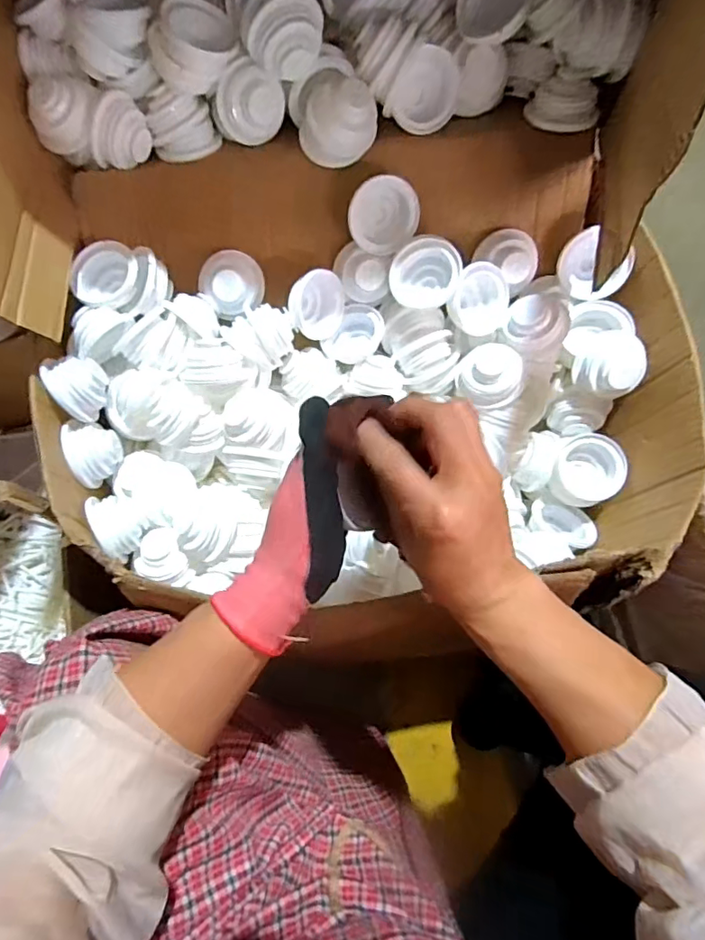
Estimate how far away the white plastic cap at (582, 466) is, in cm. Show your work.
Endpoints: (551, 473), (628, 472)
Actual size ~ 8.8 cm
Apparent size = sqrt((628 - 551)**2 + (473 - 472)**2) = 77 px
Focal length ~ 530 px
Distance from the camera = focal length * actual size / apparent size = 530 * 8.8 / 77 = 60.6 cm
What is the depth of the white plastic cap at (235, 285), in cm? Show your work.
Endpoints: (231, 249), (231, 320)
Actual size ~ 8.1 cm
Apparent size = 320 - 249 = 71 px
Distance from the camera = focal length * actual size / apparent size = 530 * 8.1 / 71 = 60.5 cm
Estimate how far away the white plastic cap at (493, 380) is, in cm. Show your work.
Endpoints: (456, 375), (523, 375)
Actual size ~ 7.5 cm
Apparent size = 523 - 456 = 67 px
Distance from the camera = focal length * actual size / apparent size = 530 * 7.5 / 67 = 59.3 cm
